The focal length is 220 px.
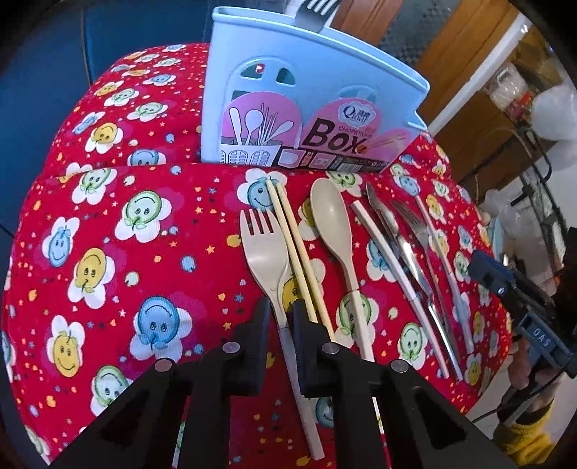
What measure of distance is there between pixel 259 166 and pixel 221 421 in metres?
0.16

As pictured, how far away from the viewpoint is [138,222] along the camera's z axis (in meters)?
0.12

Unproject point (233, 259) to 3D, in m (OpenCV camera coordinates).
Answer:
(-0.029, 0.007, 0.130)

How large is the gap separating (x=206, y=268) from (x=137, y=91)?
232mm

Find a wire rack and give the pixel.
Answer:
(541,201)

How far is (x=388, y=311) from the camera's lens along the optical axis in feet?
0.47

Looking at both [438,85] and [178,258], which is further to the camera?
[438,85]

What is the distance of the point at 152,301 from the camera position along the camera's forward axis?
0.351 ft

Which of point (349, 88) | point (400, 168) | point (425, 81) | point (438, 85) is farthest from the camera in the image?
point (438, 85)

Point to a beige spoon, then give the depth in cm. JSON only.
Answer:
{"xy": [333, 223], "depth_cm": 14.6}

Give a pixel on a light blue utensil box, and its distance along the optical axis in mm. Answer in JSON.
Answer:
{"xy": [306, 104], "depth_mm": 117}

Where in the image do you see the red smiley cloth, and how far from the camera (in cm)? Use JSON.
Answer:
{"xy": [108, 231], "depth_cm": 11.2}

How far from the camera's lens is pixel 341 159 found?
0.578ft

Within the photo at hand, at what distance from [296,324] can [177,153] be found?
167mm

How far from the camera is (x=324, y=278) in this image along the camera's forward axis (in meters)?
0.14

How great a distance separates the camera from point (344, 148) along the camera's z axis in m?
0.16

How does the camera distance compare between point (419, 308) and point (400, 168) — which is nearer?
point (419, 308)

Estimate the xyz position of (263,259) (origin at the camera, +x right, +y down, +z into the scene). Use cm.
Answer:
(-1.2, 0.7, 13.1)

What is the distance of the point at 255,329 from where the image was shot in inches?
3.60

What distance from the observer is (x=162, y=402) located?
0.05 meters

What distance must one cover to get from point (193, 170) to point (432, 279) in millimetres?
218

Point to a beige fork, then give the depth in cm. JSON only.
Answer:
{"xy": [264, 253], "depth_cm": 13.2}

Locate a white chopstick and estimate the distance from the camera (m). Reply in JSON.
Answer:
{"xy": [385, 253], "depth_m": 0.156}
